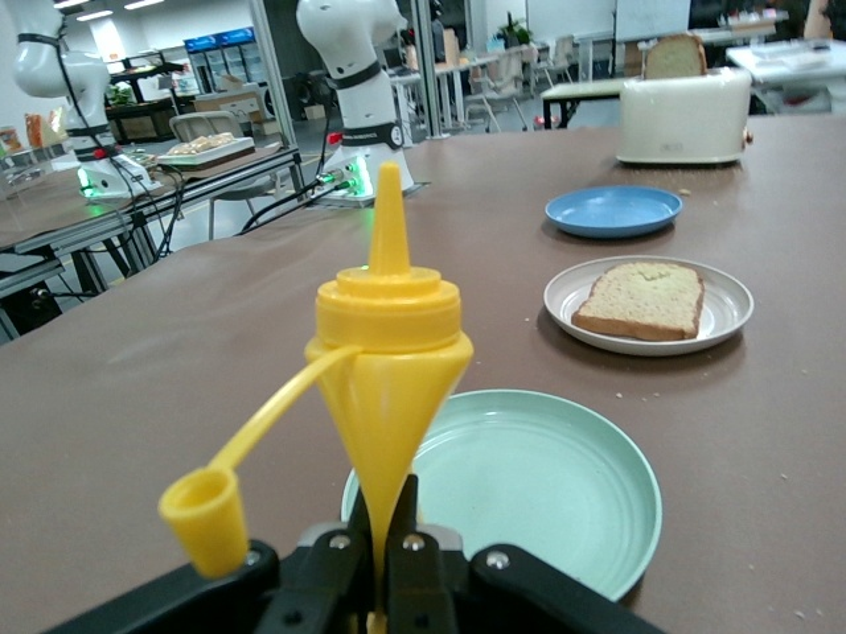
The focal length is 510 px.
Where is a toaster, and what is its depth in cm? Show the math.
Position in the image: (685, 119)
Opposite edges: (684, 78), (684, 163)
Size in pixels = 163 - 78 = 85 px
True size ~ 15.4 cm
Distance = focal length * true size / size in pixels = 510 * 15.4 / 85 = 92.4 cm
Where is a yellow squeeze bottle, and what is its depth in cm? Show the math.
Position in the image: (391, 309)
Opposite edges: (329, 409), (462, 374)
Size in pixels = sqrt((462 - 329)**2 + (409 - 374)**2) = 138 px
True size ~ 3.5 cm
Distance = focal length * true size / size in pixels = 510 * 3.5 / 138 = 12.9 cm
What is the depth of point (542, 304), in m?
0.586
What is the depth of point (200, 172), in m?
1.776
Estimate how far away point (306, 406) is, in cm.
47.2
